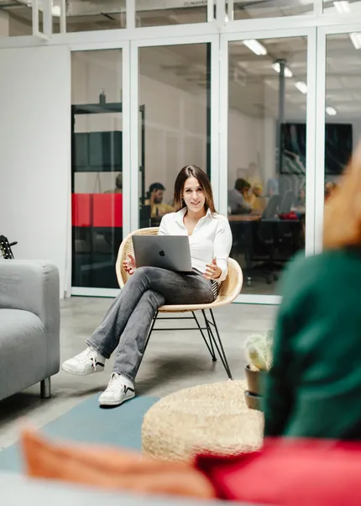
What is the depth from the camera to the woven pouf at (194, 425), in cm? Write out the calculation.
Edge pixels: (140, 430), (262, 413)
Real span across the line of sight: about 36.9 cm
Span in the image = sqrt((262 - 140)^2 + (430 - 413)^2) = 123 px
Focal length: about 690 px
Distance from the camera = focal length * real span / span in the image = 690 * 36.9 / 123 = 207.0 cm
